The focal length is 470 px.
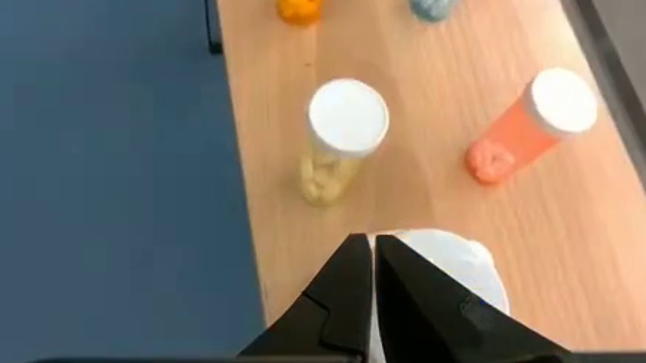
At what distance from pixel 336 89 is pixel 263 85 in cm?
7.7

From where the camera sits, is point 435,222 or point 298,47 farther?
point 298,47

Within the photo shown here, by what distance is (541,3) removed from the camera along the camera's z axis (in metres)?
0.270

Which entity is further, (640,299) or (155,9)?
(155,9)

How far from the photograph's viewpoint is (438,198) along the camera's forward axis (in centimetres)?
21.4

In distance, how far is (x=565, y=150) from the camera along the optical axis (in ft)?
0.770

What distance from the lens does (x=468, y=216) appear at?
0.213 meters

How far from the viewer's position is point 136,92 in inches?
14.68

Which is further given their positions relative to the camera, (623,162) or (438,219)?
(623,162)

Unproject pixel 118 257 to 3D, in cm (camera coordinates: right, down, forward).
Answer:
(-13.9, 5.2, 32.6)

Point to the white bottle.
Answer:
[468, 261]

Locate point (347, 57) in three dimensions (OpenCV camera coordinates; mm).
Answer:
(12, -62, 236)

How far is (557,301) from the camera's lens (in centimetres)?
20.5

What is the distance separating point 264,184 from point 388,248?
0.116 meters

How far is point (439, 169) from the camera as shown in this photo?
0.220 m

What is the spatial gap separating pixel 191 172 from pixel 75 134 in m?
0.090

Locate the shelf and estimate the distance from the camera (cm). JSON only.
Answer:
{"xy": [427, 126], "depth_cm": 22.7}

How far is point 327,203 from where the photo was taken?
8.00 inches

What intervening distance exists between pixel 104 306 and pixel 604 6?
2.070 metres
